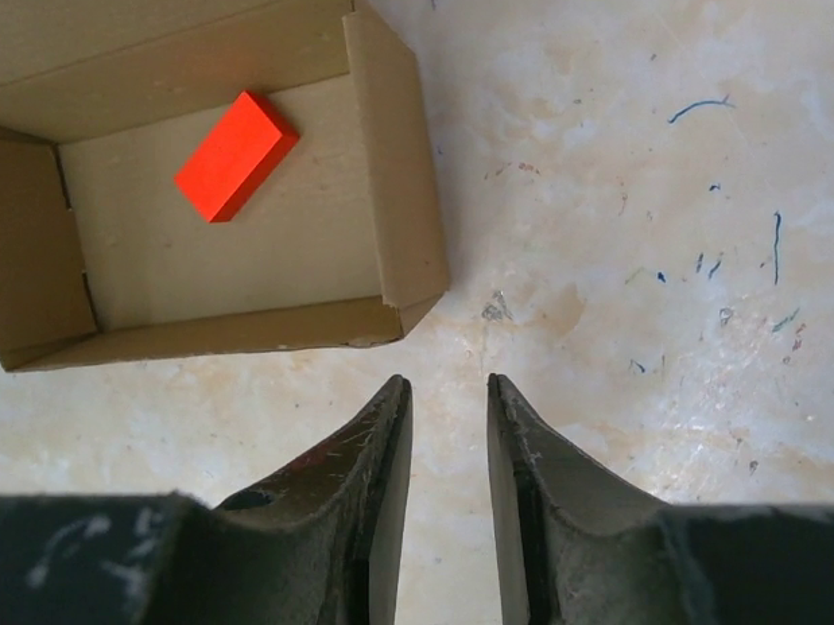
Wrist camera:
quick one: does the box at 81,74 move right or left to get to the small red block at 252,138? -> Right
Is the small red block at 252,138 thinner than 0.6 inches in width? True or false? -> False
